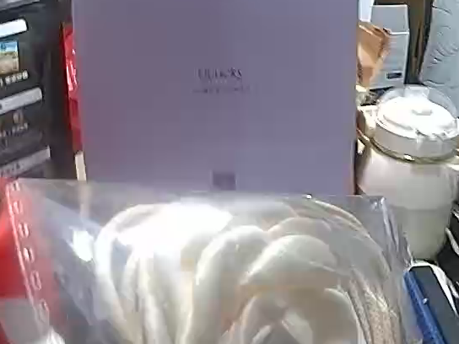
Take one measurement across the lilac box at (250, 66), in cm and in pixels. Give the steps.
Actual size ≈ 21.9 cm
Endpoints: (76, 60), (356, 70)
Size in pixels = √((356 − 76)² + (70 − 60)²) = 280 px
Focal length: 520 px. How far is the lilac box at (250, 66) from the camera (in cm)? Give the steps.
Depth = focal length × actual size / size in pixels = 520 × 21.9 / 280 = 40.7 cm
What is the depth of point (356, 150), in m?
0.47
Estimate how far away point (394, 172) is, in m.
0.44
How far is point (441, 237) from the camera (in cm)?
47.5
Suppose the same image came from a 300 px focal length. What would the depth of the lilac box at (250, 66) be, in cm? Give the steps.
Depth = focal length × actual size / size in pixels = 300 × 21.9 / 280 = 23.5 cm
